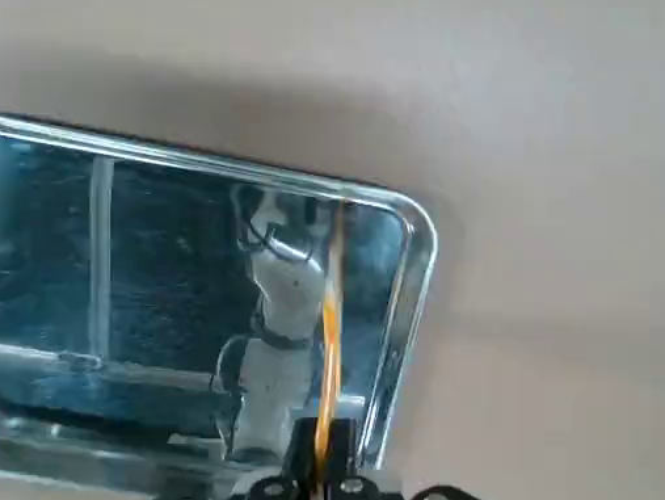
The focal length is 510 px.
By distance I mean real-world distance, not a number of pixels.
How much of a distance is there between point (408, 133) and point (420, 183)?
0.026 metres

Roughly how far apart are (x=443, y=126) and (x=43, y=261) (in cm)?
22.7

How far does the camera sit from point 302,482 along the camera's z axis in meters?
0.115

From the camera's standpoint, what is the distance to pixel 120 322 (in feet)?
0.964

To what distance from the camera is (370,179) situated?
0.869 feet

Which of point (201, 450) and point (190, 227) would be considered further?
point (201, 450)

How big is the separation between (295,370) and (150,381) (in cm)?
8.7

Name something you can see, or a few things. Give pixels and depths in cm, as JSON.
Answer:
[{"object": "thin orange-handled brush", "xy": [327, 326], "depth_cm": 21.6}]

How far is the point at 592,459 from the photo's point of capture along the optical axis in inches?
12.18

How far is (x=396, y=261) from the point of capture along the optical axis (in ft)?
0.905

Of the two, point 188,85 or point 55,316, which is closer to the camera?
point 188,85

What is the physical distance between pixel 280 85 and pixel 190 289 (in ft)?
0.394

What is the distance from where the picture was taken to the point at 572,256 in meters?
0.272

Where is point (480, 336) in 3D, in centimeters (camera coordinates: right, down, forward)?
(8.6, 5.0, 28.9)

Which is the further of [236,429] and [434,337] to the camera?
[236,429]

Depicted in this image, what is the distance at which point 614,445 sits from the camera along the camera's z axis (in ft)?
1.003

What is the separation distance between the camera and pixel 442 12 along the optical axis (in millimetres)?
241

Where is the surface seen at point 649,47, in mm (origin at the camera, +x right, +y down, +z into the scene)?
(154, -98, 240)
